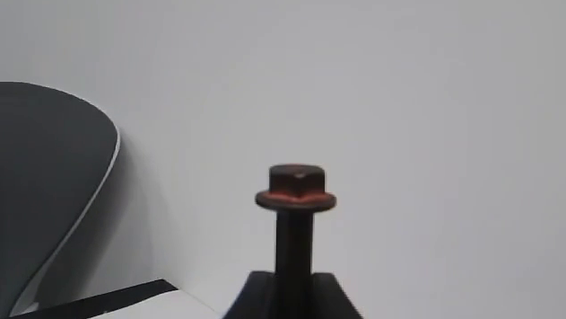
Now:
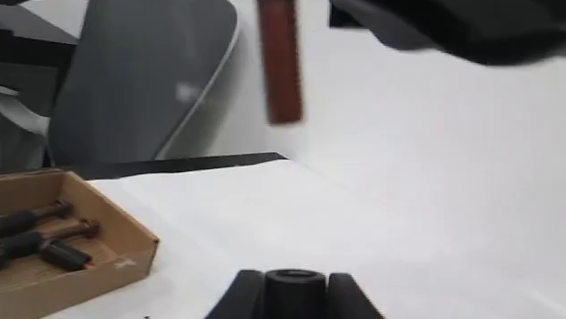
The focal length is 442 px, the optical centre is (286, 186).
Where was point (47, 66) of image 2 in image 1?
out of view
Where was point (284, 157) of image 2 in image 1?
[170, 286]
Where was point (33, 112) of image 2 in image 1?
out of view
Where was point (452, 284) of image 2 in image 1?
out of view
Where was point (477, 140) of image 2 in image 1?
[357, 283]
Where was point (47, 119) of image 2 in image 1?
out of view
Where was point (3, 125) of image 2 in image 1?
out of view
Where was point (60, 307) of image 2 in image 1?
out of view
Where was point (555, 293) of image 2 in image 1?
out of view
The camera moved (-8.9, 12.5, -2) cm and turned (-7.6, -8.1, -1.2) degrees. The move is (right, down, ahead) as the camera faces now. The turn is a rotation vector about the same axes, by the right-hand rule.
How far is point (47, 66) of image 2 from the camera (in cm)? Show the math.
In image 1: out of view, so can't triangulate
Depth by eye ≈ 119.7 cm
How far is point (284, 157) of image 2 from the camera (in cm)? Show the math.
In image 1: (170, 286)
Lens distortion: small
Without the rotation = (170, 286) rotated by (7.6, 8.1, 1.2) degrees = (235, 222)
Parallax in y = 222 - 157 = 65 px
Pixels from centre = 222 - 186 = 36 px
Depth = (focal length · move down - pixels from centre · move ahead) / parallax = (442 · 12.5 - 36 · (-2)) / 65 = (5525 - (-72)) / 65 = 5597 / 65 = 86.1 cm
